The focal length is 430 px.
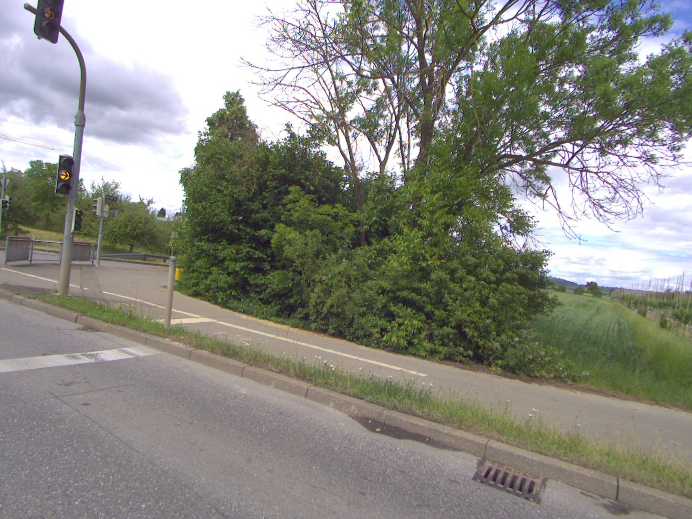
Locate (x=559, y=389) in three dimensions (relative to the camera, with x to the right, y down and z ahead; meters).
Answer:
(4.36, 2.56, 8.85)

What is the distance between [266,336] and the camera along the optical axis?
9.32m

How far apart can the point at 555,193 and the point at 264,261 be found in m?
8.26

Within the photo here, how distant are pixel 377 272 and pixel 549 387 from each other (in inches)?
181

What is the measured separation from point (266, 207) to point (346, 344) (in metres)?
6.40

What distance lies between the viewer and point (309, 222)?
37.7 ft

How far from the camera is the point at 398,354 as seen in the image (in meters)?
9.86

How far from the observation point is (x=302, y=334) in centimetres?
1033

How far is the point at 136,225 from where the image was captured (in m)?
45.2

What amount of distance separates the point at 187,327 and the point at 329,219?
4.87 metres

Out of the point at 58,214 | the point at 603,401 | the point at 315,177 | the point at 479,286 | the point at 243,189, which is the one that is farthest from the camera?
the point at 58,214

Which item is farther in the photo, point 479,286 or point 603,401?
point 479,286

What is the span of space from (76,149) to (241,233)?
5228 mm

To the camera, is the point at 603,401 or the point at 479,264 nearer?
the point at 603,401

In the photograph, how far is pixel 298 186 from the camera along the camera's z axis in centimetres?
1385

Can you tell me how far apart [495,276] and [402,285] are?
2.22 m

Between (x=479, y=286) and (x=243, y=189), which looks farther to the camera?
(x=243, y=189)

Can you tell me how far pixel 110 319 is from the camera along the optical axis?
7194 millimetres

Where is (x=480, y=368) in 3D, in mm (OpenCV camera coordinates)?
(3055, 2380, 9766)

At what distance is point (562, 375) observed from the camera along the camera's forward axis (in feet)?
32.0

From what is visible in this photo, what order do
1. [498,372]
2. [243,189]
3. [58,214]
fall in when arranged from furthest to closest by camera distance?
[58,214]
[243,189]
[498,372]

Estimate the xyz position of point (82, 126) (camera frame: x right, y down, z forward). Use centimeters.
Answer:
(-597, -288, 950)

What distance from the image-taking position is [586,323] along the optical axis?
24416 mm
